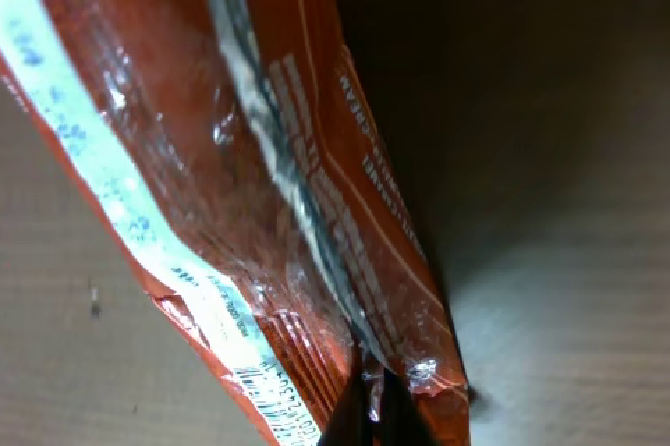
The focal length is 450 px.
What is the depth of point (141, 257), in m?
0.073
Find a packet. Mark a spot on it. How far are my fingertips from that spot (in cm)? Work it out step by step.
Where the fingertips would meet: at (361, 415), depth ≈ 9.5 cm
Packet: at (206, 127), depth ≈ 6.3 cm
Forward = object depth − fingertip depth = 6.3 − 9.5 = -3.2 cm
Right of the fingertips ≈ -2.1 cm
Down from the fingertips ≈ -5.2 cm
Distance = √(forward² + right² + down²) = √((-3.2)² + (-2.1)² + (-5.2)²) = 6.5 cm
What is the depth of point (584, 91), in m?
0.063
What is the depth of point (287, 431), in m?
0.097
